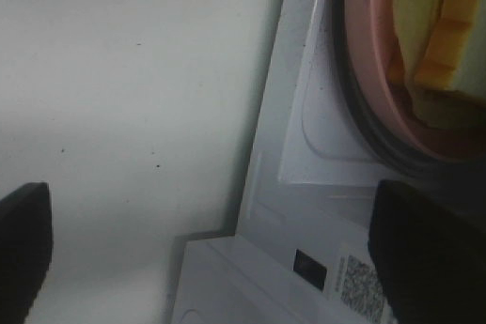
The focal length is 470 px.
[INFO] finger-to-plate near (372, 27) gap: 16.1 cm
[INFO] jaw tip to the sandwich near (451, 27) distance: 20.6 cm
